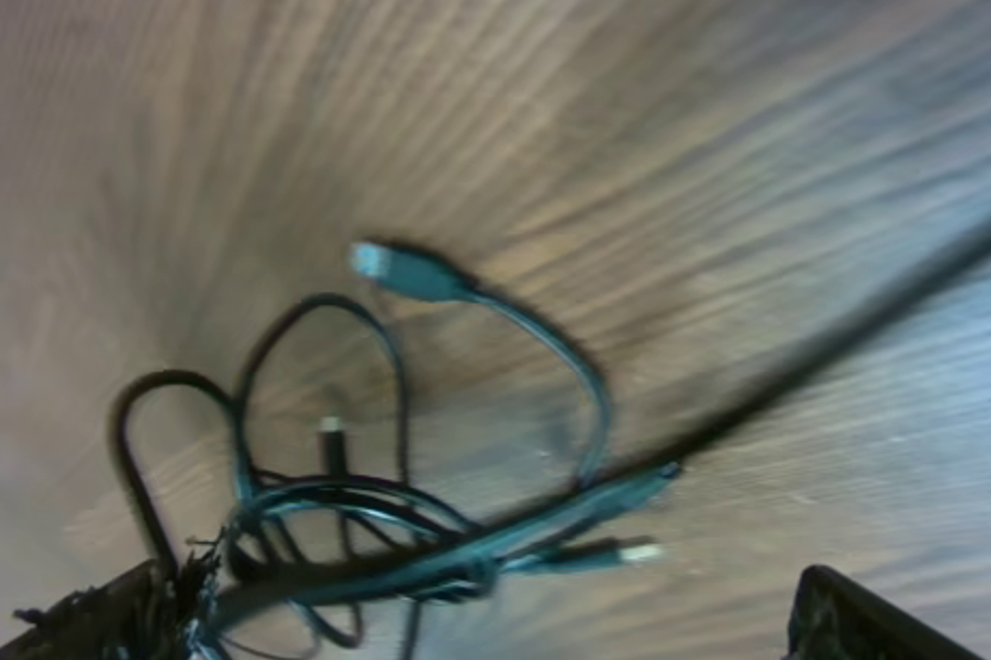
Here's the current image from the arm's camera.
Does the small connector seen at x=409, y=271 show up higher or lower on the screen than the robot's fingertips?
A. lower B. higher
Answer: B
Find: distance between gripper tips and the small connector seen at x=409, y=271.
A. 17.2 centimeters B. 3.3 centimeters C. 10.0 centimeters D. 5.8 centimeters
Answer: A
